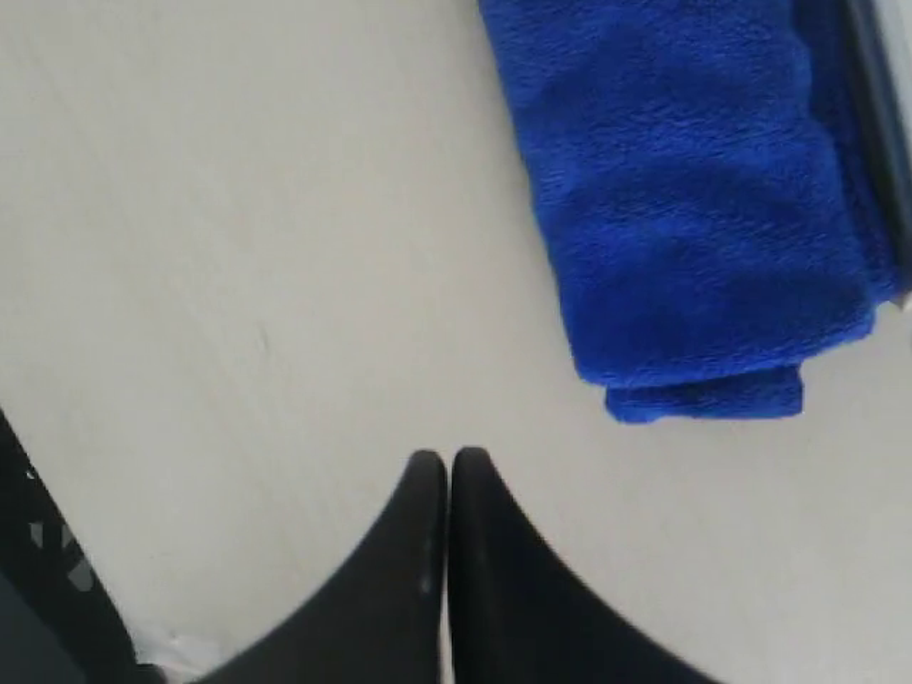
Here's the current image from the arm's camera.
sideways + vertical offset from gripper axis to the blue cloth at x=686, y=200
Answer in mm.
55 millimeters right, 40 millimeters up
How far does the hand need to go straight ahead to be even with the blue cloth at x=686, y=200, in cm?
5.9 centimeters
